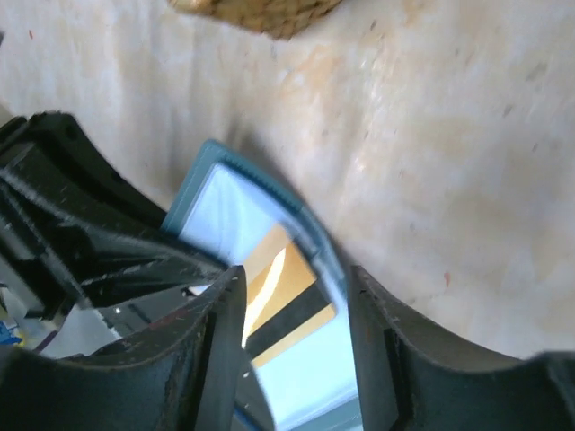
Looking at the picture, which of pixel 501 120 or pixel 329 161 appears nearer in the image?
pixel 501 120

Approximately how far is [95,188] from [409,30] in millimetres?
170

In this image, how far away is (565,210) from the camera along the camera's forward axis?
121mm

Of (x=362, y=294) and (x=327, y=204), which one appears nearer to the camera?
(x=362, y=294)

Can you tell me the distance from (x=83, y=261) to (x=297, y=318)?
0.118m

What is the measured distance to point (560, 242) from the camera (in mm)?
125

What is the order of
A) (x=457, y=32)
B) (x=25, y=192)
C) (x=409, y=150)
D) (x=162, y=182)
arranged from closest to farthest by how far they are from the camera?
(x=457, y=32)
(x=409, y=150)
(x=25, y=192)
(x=162, y=182)

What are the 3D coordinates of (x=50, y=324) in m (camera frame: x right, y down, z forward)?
(-0.128, 0.059, 0.215)

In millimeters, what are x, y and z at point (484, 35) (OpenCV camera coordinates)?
(66, -60, 125)

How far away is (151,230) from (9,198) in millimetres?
64

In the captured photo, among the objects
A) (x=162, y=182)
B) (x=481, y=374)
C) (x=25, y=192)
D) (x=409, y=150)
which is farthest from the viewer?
(x=162, y=182)

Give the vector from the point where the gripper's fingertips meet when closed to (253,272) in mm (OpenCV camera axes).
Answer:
(-22, 10, 68)

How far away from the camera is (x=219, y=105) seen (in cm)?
22.0

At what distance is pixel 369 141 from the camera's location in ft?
0.536

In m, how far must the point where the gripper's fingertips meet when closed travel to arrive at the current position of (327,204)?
0.049

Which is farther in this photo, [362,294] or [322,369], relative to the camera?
[322,369]

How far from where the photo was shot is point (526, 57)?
118 mm

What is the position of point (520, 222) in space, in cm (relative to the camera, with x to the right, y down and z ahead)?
(8.2, 0.2, 13.1)

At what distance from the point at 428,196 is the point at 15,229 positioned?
0.185m

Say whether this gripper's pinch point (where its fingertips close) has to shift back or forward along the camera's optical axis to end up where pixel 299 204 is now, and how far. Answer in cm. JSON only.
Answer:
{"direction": "forward", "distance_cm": 4.6}

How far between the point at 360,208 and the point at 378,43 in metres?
0.069

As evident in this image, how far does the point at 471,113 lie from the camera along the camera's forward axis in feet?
0.439

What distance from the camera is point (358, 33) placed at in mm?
155

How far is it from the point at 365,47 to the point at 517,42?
0.056m

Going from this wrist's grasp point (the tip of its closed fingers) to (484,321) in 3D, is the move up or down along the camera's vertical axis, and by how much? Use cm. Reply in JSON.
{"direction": "down", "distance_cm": 2.0}

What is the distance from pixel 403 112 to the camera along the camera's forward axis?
0.492 feet

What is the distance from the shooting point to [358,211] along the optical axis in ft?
0.576
